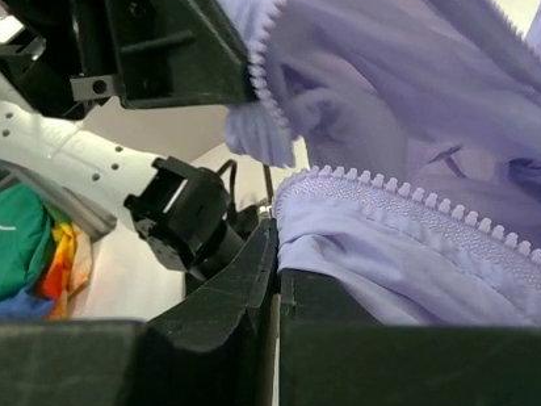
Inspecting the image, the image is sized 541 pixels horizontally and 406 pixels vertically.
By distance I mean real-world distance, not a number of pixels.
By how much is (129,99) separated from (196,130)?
589 millimetres

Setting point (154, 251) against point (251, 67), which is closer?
point (251, 67)

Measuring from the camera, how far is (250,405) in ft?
0.208

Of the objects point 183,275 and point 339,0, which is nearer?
point 339,0

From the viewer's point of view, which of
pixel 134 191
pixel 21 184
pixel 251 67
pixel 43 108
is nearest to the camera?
pixel 251 67

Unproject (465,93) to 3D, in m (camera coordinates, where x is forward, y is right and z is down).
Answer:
(0.180, 0.071, -0.039)

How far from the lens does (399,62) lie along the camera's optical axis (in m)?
0.173

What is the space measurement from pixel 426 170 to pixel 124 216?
33.9 cm

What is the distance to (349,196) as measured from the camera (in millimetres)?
127

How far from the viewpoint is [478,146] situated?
0.198m

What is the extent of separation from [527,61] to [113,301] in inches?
24.18

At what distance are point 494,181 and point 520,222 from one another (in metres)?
0.023

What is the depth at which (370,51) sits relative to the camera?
0.170 metres

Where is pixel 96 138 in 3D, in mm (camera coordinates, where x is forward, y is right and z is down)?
(493, -163, -61)

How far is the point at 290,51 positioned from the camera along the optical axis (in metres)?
0.157

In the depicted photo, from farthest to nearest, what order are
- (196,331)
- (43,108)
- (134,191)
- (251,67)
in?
1. (134,191)
2. (43,108)
3. (251,67)
4. (196,331)

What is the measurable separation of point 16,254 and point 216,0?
2.135ft

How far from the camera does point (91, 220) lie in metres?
0.810

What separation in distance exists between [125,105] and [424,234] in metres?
0.138

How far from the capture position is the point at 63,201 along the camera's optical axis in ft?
2.594

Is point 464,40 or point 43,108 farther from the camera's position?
point 43,108

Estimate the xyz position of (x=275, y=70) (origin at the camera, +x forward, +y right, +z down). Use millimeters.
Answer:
(154, 1, -40)

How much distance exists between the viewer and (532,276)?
114mm
